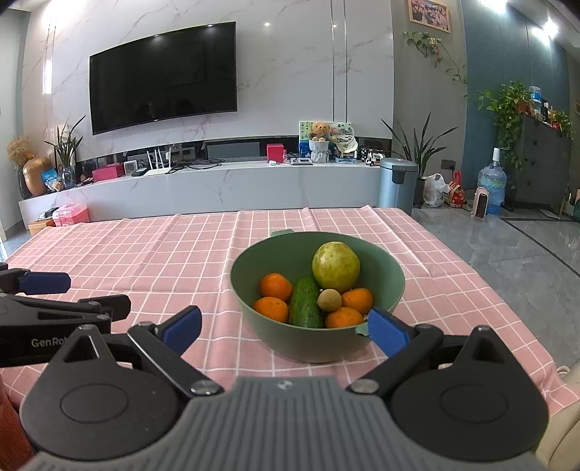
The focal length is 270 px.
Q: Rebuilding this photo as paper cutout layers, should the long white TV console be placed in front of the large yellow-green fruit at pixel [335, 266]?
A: no
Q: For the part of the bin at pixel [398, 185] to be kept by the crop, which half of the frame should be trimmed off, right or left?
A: left
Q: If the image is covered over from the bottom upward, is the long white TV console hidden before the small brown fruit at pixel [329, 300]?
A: no
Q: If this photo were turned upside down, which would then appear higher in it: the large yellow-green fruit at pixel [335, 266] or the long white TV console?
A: the large yellow-green fruit
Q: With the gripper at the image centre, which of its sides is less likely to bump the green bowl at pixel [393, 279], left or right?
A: left
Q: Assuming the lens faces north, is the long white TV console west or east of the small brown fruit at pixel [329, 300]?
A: west
